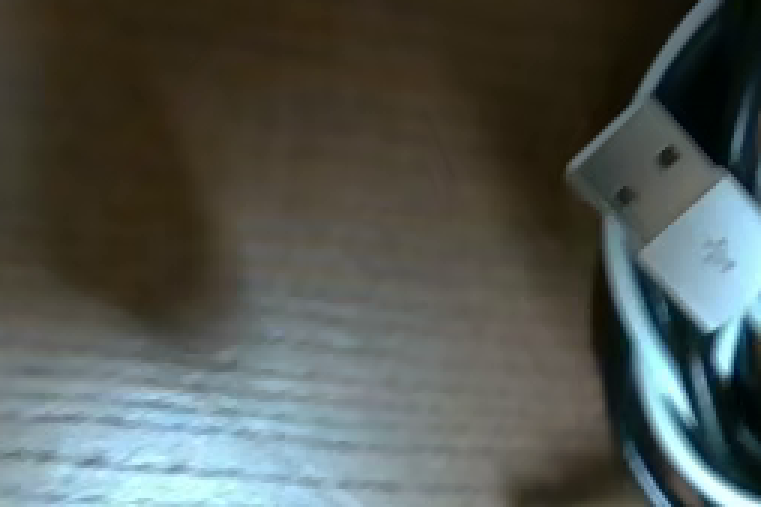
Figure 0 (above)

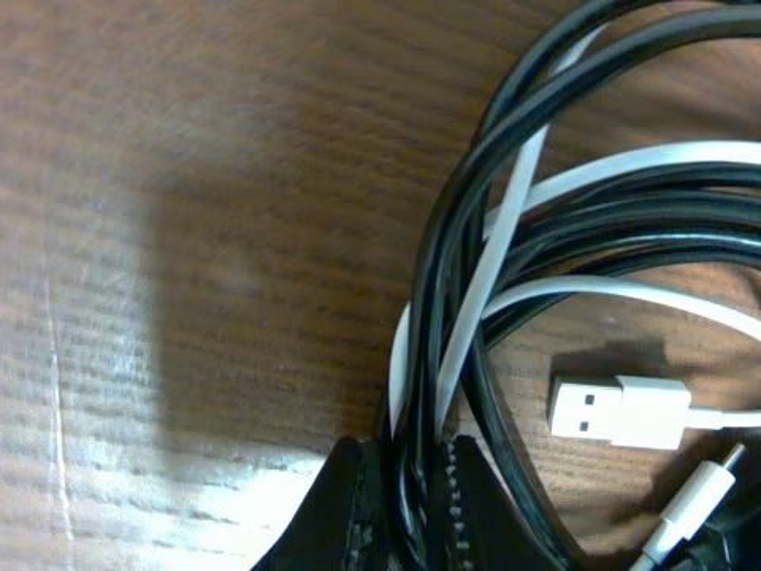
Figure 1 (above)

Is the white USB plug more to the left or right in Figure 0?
right
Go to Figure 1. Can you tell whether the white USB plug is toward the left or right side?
right
